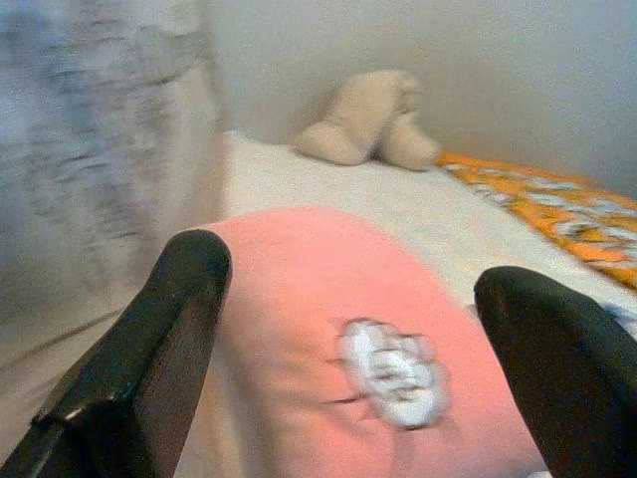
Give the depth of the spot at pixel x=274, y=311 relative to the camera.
Roughly 32.6 centimeters
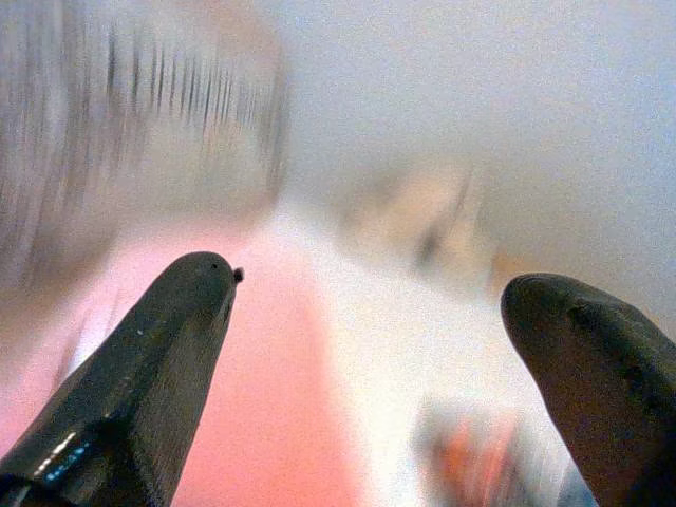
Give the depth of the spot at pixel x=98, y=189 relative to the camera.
Roughly 48.2 centimeters
